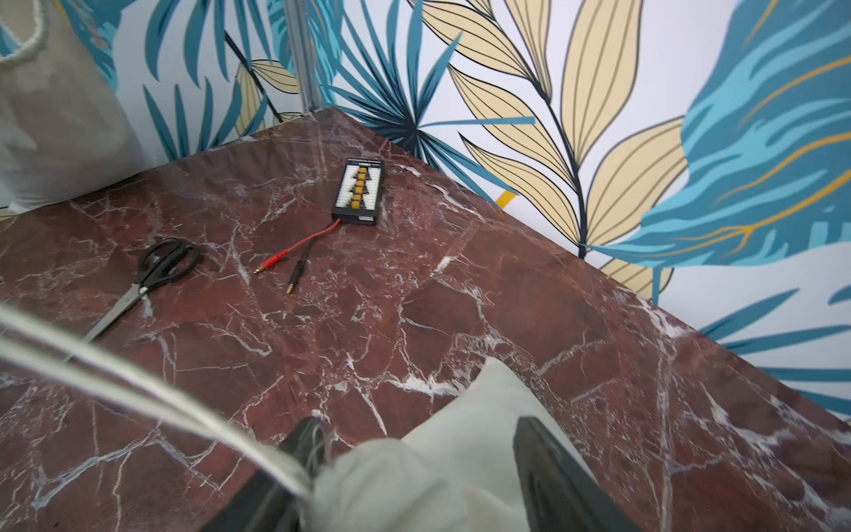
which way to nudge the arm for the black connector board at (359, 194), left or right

Looks like left.

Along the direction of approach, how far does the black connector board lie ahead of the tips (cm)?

40.8 centimeters more.

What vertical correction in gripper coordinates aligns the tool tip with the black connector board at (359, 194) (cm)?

Move 3.6 centimeters down.

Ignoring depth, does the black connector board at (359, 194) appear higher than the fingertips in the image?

Yes.

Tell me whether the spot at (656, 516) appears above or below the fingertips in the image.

In the image, the spot at (656, 516) is below the fingertips.

